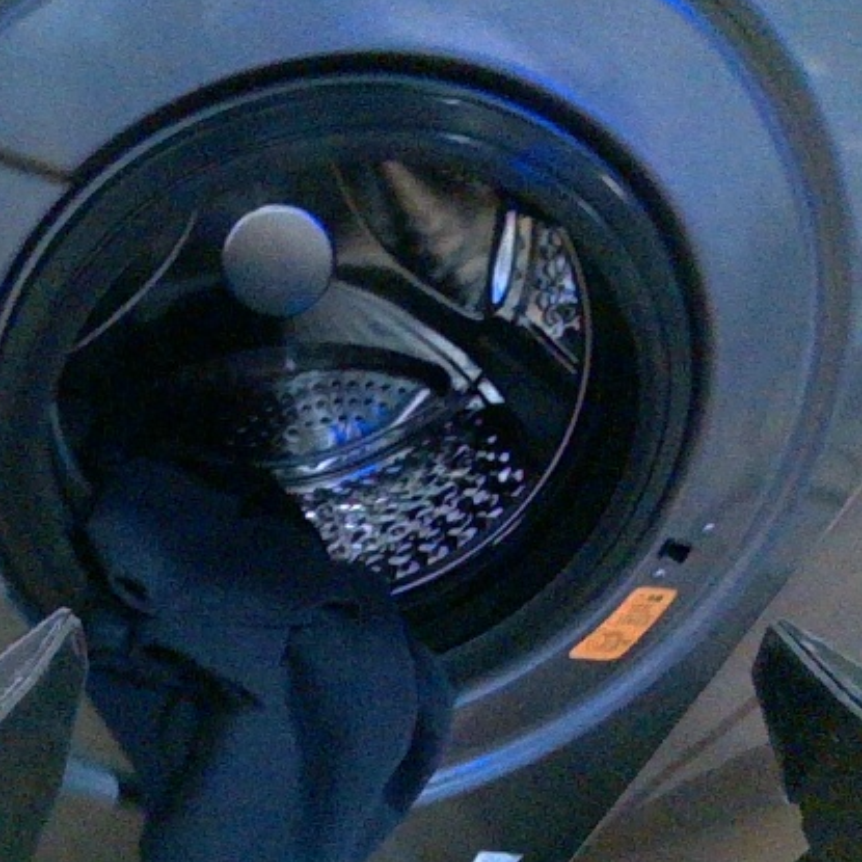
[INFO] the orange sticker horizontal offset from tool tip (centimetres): right 18
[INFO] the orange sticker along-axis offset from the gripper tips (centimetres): 32
